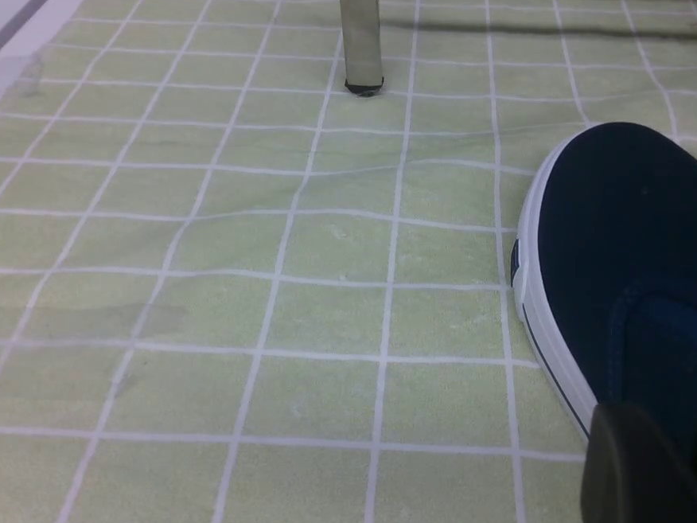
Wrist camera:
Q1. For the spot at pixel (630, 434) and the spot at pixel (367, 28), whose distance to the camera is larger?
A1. The spot at pixel (367, 28).

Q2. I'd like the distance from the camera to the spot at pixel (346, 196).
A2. 35.0 centimeters.

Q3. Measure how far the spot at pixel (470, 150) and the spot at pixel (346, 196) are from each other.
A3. 7.4 centimeters.

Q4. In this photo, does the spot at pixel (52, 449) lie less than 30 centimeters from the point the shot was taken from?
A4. Yep.

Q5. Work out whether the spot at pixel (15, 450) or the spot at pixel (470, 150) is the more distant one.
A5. The spot at pixel (470, 150).

